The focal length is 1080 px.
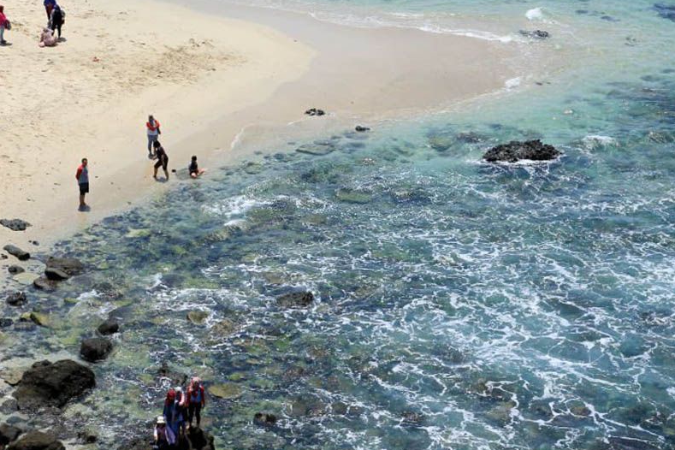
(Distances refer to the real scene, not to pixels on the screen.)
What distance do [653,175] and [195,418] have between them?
1964cm

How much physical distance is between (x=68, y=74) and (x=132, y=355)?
17.4 meters

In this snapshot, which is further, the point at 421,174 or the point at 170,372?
the point at 421,174

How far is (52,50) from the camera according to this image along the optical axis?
4390cm

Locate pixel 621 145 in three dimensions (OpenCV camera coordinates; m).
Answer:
(10.38, -2.89, 39.23)

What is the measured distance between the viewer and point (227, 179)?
3682 centimetres

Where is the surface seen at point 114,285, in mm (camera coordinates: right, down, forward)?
(-6389, 1722, 31001)

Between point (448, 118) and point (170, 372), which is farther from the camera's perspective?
point (448, 118)

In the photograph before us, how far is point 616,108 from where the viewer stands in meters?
42.2

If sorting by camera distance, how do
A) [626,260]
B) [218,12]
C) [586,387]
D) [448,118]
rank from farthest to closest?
1. [218,12]
2. [448,118]
3. [626,260]
4. [586,387]

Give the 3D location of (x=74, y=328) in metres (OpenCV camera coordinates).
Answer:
(-7.05, 2.76, 29.12)

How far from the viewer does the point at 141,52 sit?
44.5m

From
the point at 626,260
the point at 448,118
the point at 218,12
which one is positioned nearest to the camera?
the point at 626,260

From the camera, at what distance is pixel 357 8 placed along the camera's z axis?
52.1 meters

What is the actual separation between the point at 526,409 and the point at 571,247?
7.93m

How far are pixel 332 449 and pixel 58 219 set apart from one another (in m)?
13.3

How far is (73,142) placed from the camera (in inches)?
1484

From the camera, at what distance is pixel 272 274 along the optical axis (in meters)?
31.8

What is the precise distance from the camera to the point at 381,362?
2833 centimetres

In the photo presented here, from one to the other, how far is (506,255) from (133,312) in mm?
11244

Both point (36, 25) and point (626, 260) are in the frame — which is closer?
point (626, 260)

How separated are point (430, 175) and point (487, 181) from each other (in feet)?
6.43

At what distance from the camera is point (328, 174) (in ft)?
122
